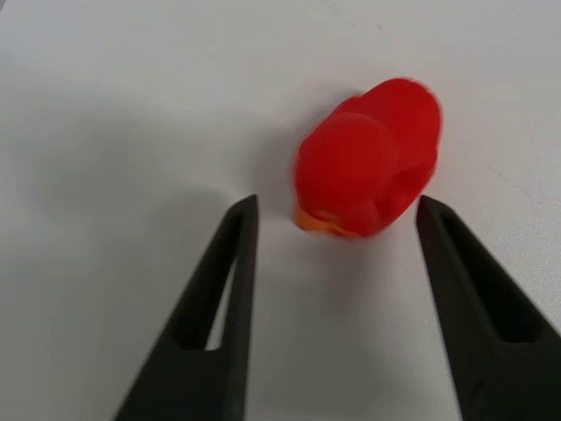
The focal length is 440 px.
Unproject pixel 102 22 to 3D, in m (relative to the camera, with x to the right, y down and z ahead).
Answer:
(-0.075, -0.079, 0.194)

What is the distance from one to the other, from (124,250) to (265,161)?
6.6 centimetres

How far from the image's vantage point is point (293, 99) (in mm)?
169

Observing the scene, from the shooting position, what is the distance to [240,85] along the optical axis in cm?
17.5

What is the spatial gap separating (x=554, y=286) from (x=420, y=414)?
6.2cm

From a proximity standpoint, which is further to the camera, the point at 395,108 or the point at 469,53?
the point at 469,53

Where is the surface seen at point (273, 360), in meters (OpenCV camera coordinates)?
(-0.002, 0.054, 0.156)

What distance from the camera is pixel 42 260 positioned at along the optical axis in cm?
18.4

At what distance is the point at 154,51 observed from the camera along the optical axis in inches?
7.33

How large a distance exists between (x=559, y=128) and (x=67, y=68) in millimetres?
194

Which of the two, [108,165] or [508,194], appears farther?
[108,165]

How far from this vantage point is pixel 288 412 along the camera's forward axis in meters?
0.153

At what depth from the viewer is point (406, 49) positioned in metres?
0.161

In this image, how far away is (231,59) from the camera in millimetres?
178

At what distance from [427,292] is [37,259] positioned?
15.4cm

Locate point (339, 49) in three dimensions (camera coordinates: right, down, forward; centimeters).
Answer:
(2.3, -6.0, 16.7)

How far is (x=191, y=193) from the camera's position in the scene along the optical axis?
0.568ft

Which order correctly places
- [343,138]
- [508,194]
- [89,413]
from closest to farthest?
1. [343,138]
2. [508,194]
3. [89,413]

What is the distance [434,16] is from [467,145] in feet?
0.164

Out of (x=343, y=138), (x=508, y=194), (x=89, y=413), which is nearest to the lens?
(x=343, y=138)

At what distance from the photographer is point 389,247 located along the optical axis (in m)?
0.152

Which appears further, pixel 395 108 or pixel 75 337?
pixel 75 337

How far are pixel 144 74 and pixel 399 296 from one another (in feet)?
0.439
